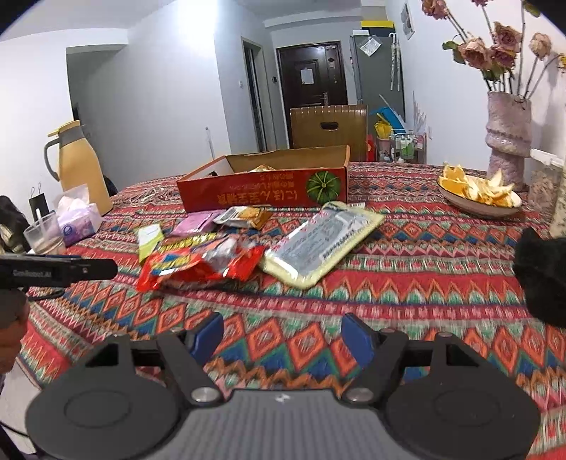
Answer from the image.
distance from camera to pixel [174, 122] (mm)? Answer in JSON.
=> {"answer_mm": 2727}
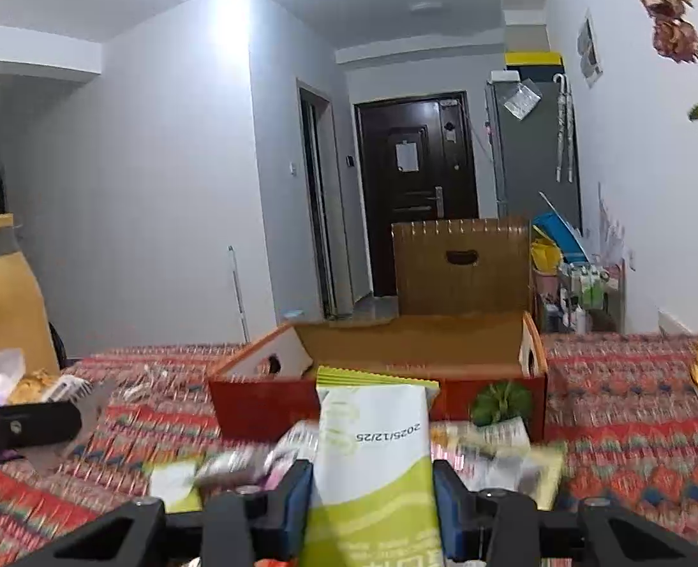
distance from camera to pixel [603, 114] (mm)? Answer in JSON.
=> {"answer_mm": 1940}
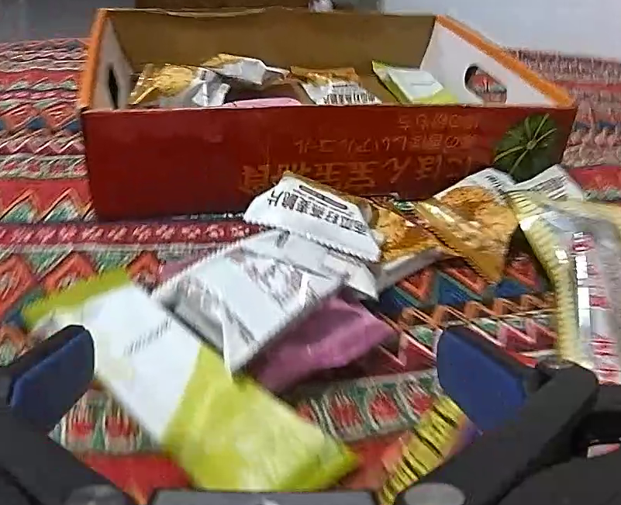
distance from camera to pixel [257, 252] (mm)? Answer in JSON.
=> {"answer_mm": 250}
